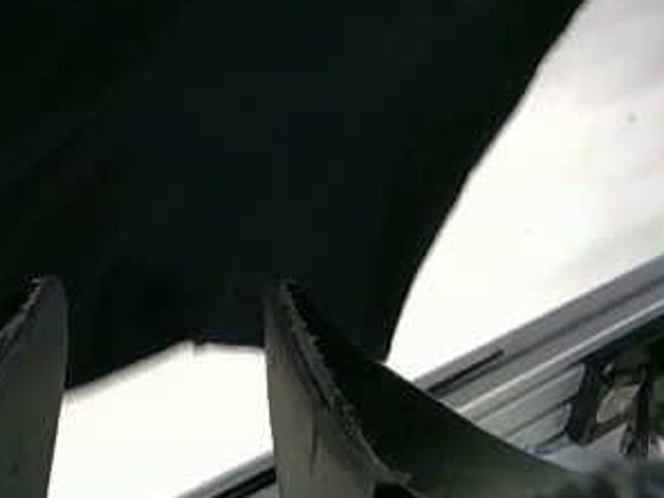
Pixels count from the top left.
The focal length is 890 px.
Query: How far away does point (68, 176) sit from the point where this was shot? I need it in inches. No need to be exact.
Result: ~8 in
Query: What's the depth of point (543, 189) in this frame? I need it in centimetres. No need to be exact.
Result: ~34 cm
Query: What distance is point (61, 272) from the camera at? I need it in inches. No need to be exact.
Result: ~9 in
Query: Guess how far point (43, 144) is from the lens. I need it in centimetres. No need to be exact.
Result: ~19 cm
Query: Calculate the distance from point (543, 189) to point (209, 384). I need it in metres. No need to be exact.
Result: ~0.15 m
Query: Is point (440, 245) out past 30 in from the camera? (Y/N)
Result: N
